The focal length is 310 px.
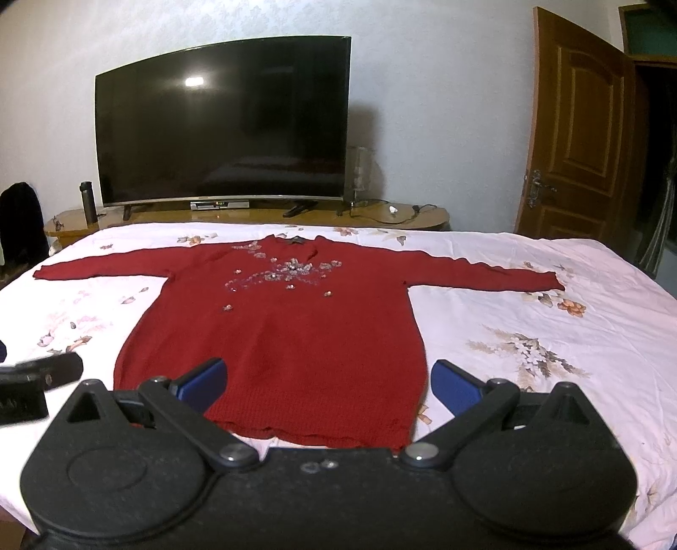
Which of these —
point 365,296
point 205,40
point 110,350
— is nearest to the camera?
point 110,350

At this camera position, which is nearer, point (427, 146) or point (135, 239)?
point (135, 239)

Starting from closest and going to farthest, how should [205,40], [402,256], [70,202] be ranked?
[402,256] → [205,40] → [70,202]

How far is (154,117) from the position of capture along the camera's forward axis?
107.6 cm

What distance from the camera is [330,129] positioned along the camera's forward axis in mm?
1136

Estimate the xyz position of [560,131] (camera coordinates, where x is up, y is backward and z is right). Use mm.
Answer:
(805, -1125, 1186)

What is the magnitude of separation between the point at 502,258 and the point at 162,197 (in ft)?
4.561

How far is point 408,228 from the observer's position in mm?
1204

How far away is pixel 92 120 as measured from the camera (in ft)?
4.107

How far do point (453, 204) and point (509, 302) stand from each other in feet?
3.944

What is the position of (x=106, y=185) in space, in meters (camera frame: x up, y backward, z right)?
(0.521, -1.215, -1.133)

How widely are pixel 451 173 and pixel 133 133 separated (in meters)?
1.587

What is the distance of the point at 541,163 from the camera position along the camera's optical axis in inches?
47.92

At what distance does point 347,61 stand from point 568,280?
1089 mm

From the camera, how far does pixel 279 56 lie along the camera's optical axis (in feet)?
3.211

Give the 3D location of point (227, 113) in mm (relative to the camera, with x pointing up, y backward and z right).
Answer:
(725, -1094, -424)

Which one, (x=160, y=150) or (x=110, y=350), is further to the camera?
(x=160, y=150)

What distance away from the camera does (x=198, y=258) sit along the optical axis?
0.571 meters

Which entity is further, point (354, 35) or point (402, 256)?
point (354, 35)

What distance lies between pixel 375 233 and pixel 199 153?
893mm

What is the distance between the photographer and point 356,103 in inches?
51.62

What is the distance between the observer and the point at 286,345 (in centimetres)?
36.3

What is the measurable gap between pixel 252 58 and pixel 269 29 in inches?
14.74
